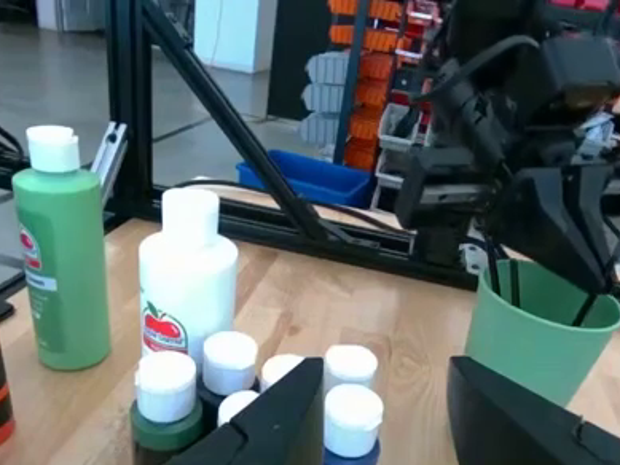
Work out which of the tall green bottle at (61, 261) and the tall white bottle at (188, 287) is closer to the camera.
The tall white bottle

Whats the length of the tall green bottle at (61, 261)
16.5 centimeters

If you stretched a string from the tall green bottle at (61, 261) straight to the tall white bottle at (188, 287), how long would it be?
12.6 centimeters

